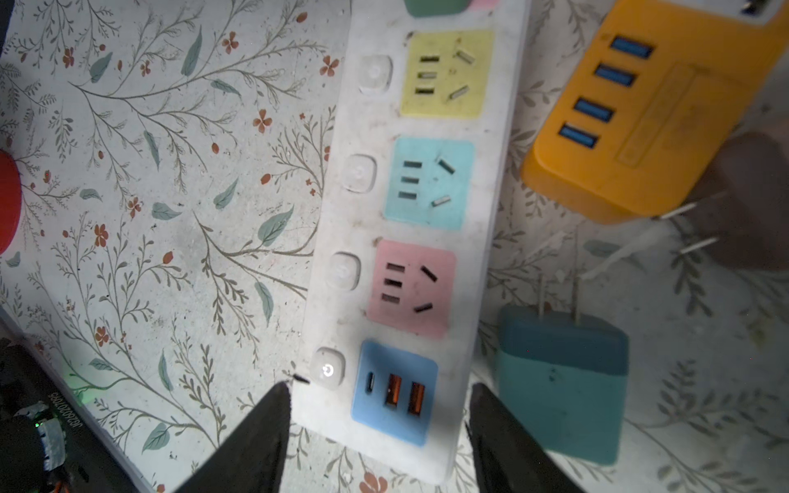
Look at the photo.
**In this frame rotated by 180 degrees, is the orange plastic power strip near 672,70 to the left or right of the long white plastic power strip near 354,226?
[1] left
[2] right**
[1] left

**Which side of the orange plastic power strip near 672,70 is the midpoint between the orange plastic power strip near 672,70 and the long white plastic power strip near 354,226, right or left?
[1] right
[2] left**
[2] left

